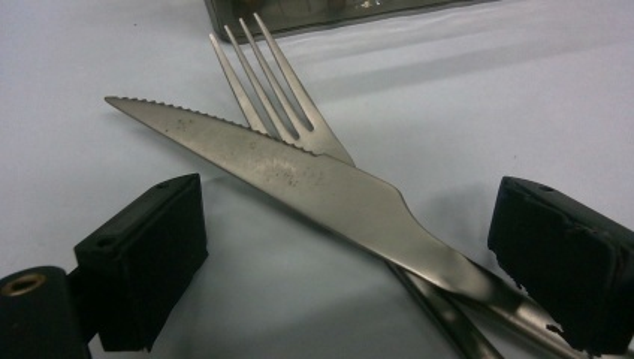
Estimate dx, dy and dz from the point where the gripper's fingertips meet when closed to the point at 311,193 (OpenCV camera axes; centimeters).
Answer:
(-1.1, -0.3, -1.2)

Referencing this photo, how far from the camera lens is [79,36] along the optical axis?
13.4cm

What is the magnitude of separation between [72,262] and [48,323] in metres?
0.062

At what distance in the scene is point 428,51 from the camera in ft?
0.440

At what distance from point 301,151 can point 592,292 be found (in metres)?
0.079

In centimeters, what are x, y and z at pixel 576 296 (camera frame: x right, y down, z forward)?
(5.1, 2.3, 6.4)

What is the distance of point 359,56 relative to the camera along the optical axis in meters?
0.132

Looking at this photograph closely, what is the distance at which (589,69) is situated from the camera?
0.435 feet

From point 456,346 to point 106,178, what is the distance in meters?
0.121

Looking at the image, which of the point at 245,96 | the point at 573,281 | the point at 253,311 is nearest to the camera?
the point at 573,281

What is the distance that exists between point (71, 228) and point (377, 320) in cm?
9.9

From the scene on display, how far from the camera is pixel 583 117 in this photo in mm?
123

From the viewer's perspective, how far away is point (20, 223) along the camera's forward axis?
0.102m

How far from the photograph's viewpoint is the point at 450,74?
0.130 meters

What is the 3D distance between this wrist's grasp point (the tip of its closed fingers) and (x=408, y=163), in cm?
2.6

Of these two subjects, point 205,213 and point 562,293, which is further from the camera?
point 205,213

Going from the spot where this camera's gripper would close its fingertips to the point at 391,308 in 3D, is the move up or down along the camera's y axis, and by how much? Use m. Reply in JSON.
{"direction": "down", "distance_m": 0.030}

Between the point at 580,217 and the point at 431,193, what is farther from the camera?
the point at 431,193

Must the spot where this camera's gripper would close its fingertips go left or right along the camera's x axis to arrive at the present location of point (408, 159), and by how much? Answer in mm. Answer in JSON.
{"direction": "right", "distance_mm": 23}

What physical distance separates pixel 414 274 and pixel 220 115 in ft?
0.281

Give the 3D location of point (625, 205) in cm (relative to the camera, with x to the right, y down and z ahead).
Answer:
(10.5, 0.9, 10.9)

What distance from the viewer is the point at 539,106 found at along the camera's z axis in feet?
0.408

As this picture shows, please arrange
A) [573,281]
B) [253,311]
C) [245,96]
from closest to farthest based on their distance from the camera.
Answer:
[573,281] < [253,311] < [245,96]

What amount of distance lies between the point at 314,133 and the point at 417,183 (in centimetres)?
4.0

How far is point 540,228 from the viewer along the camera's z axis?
0.233 ft

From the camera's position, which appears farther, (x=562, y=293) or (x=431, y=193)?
(x=431, y=193)

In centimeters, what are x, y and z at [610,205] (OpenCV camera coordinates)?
(9.9, 0.9, 10.9)
